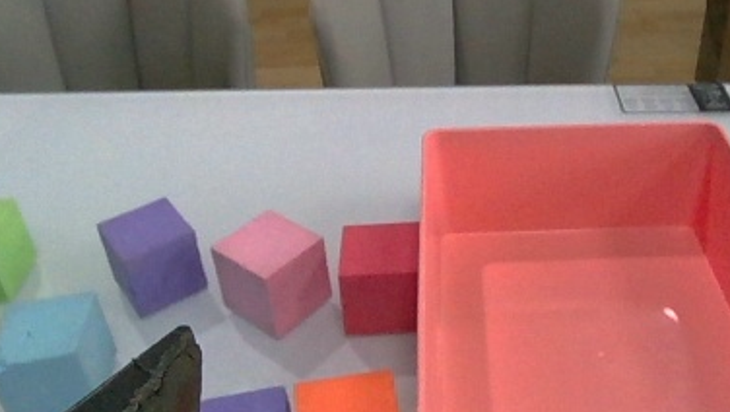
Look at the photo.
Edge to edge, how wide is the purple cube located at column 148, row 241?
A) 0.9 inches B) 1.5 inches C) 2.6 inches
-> C
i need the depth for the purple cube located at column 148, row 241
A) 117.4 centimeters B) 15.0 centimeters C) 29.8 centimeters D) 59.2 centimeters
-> D
